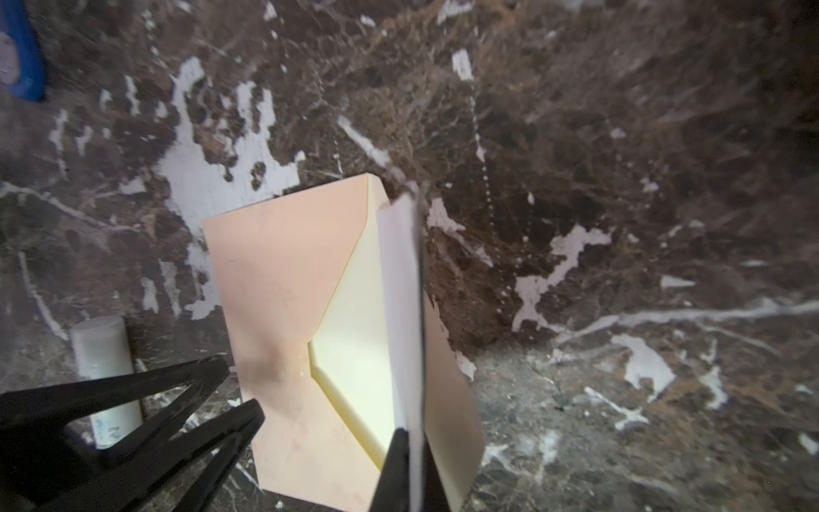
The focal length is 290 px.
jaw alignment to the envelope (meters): left 0.056, up 0.024
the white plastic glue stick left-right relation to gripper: left
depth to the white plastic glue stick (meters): 0.201
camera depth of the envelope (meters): 0.150
